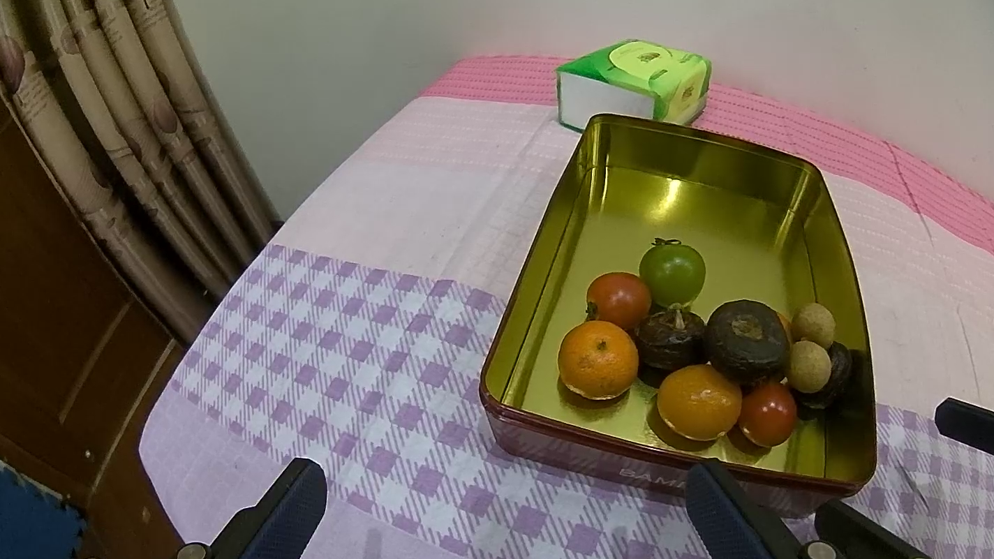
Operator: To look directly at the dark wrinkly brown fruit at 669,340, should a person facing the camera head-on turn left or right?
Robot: left
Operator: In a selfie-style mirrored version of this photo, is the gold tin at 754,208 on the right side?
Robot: no
